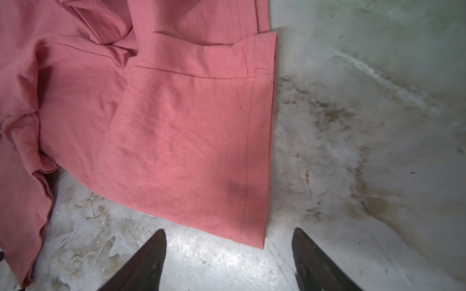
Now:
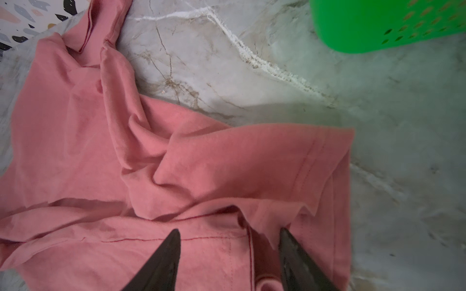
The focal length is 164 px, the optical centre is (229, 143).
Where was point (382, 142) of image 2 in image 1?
[423, 51]
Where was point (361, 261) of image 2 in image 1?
[378, 180]
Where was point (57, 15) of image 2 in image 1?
out of view
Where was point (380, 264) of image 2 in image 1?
[398, 181]
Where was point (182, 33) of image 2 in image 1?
out of view
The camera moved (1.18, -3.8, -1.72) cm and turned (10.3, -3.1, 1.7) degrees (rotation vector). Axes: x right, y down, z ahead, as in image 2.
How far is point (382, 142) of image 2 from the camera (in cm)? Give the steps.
In image 1: (423, 51)
Lens distortion: small, but non-square pixels can throw off triangulation
Depth by eye ≈ 11.9 cm
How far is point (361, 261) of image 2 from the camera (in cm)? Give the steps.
In image 1: (378, 180)
Lens distortion: small, but non-square pixels can throw off triangulation
Depth by eye ≈ 11.1 cm
